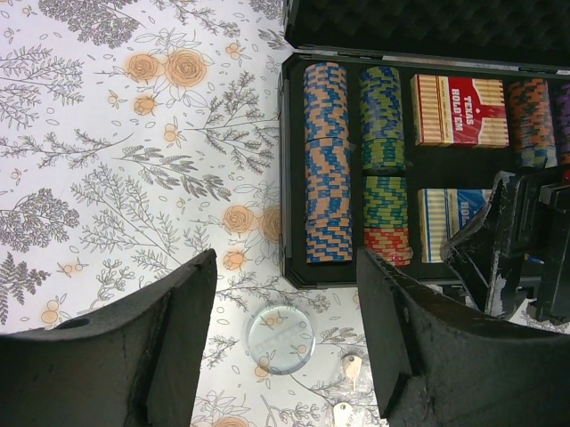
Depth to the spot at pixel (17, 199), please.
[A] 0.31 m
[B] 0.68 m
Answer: A
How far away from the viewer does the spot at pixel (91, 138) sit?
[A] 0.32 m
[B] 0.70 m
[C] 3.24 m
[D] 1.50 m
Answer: A
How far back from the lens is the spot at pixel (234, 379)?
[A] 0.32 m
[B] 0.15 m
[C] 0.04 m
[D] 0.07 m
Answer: A
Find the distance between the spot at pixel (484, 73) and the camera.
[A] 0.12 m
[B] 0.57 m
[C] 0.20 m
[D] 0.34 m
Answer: D
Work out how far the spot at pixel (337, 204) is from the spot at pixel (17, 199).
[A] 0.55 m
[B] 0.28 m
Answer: B
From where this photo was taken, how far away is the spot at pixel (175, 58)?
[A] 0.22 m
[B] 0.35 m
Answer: B
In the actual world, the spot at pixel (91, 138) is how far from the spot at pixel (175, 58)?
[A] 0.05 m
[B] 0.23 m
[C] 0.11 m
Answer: C
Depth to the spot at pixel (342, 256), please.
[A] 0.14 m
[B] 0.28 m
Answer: B
